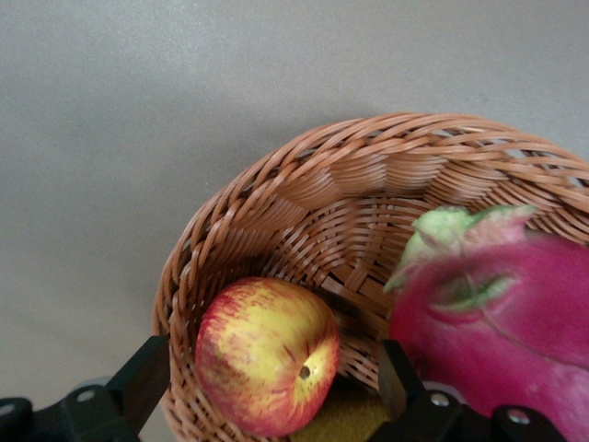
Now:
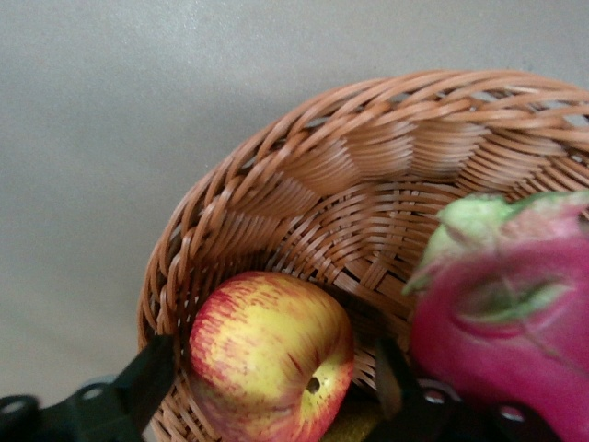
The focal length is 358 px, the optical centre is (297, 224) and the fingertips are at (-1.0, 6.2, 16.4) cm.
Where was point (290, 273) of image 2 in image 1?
[283, 277]
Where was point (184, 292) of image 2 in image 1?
[192, 297]
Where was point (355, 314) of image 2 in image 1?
[340, 313]
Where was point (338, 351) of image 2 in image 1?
[325, 344]
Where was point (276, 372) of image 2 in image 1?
[273, 361]
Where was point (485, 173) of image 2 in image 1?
[447, 191]
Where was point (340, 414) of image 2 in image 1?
[328, 401]
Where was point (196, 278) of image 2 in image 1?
[202, 284]
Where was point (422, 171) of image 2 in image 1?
[395, 189]
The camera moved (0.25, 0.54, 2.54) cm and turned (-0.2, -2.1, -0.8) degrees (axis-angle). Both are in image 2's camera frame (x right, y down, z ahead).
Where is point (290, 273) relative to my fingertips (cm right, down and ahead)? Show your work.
Match in image 1: (283, 277)
Lens distortion: small
Without the rotation = (283, 277) rotated by (0.2, 2.1, 0.8) degrees = (295, 276)
Disparity in x = 295 - 290 = 5 px, too small to triangulate
Depth by eye ~ 18.3 cm
Right of the camera = (x - centre x) * depth / focal length = (290 - 297) * 18.3 / 358 = -0.4 cm
Down from the camera = (y - centre y) * depth / focal length = (273 - 224) * 18.3 / 358 = 2.5 cm
Offset = (right, down, depth) - fingertips = (-0.4, 2.5, 18.3) - (-1.0, 6.2, 16.4) = (0.6, -3.7, 1.9) cm
If I closed now, would that point be between the fingertips? no
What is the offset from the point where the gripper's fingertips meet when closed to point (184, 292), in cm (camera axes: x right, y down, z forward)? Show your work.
Match in image 1: (192, 297)
Lens distortion: small
Without the rotation = (192, 297) rotated by (0.2, 2.1, 0.8) degrees = (205, 294)
Disparity in x = 205 - 184 = 21 px
Pixels from centre = 205 - 297 = -92 px
Depth = (focal length * move right - pixels from centre * move ahead) / disparity = (358 * 0.25 - (-92) * 2.54) / 21 = (89.5 - (-233.68)) / 21 = 323.18 / 21 = 15.4 cm
Right of the camera = (x - centre x) * depth / focal length = (184 - 297) * 15.4 / 358 = -4.9 cm
Down from the camera = (y - centre y) * depth / focal length = (292 - 224) * 15.4 / 358 = 2.9 cm
Offset = (right, down, depth) - fingertips = (-4.9, 2.9, 15.4) - (-1.0, 6.2, 16.4) = (-3.9, -3.3, -1.0) cm
If I closed now, would that point be between the fingertips? no
